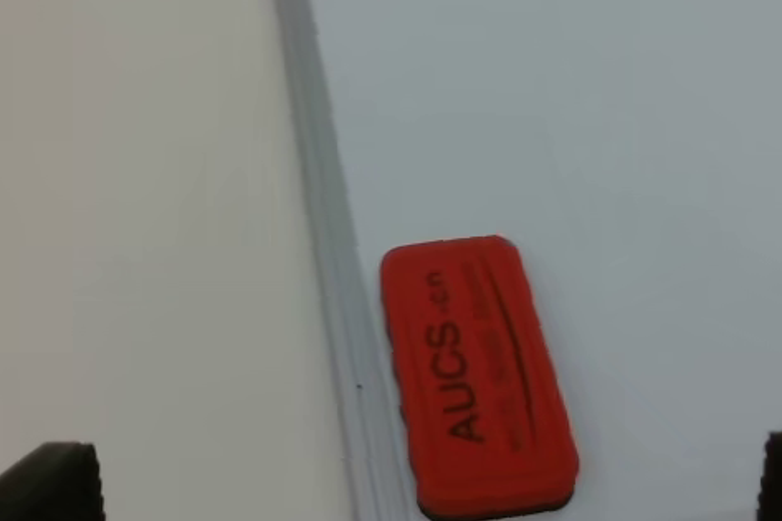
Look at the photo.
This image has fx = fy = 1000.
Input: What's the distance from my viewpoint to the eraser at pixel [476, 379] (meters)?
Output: 0.374
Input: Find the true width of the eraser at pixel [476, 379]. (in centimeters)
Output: 5.8
